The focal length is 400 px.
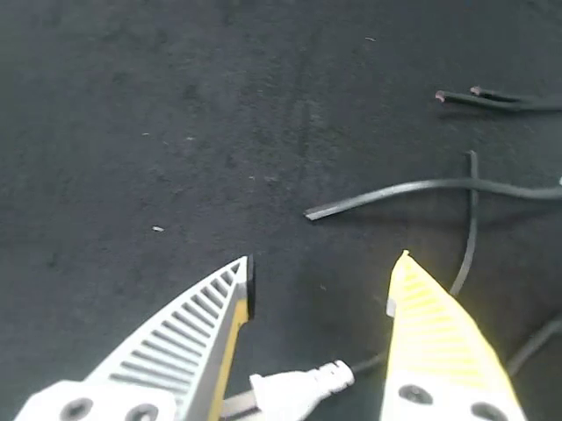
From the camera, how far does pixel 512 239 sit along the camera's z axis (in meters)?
0.19

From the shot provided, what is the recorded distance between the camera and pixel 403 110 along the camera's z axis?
21.1 centimetres

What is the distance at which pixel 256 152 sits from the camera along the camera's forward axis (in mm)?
199

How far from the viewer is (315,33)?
0.23 m

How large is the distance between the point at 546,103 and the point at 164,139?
20.2 centimetres

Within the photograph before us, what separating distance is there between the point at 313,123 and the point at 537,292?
13.1 cm

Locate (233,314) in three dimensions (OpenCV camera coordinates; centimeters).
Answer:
(-1.0, 2.9, 10.8)

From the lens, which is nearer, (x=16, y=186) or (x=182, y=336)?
(x=182, y=336)

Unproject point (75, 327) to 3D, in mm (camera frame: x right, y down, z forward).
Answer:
(-83, 51, 170)

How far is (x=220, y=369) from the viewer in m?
0.10

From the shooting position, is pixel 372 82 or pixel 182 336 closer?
pixel 182 336

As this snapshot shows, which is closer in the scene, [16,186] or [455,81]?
[16,186]

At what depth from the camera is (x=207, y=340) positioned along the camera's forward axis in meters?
0.09

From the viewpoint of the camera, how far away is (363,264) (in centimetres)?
18.2

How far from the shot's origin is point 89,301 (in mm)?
173

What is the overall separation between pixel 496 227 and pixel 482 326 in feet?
0.16

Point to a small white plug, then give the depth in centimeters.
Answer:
(299,386), 16.2 centimeters

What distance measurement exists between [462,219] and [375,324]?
0.219ft
